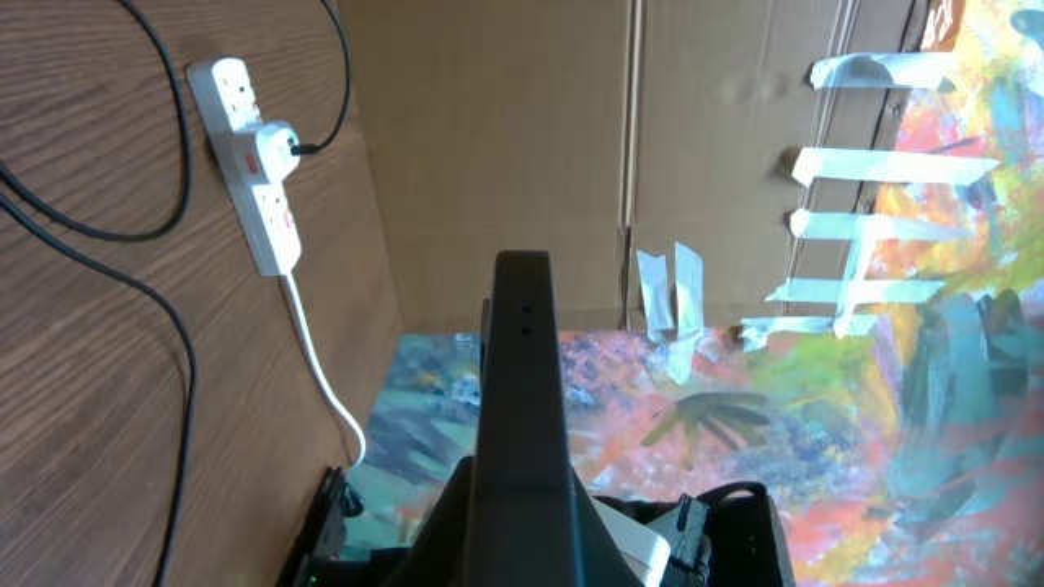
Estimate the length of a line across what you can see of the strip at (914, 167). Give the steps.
Actual size ≈ 34.2 cm
Edge pixels: (795, 167), (994, 167)
Size in the image = 994 - 795 = 199 px
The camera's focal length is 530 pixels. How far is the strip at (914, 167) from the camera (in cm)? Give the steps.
Distance = focal length * actual size / size in the image = 530 * 34.2 / 199 = 91.1 cm
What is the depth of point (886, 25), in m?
0.779
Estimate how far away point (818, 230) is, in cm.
94.9
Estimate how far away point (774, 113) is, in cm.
84.9
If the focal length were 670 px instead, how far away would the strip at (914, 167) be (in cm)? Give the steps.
Distance = focal length * actual size / size in the image = 670 * 34.2 / 199 = 115.1 cm
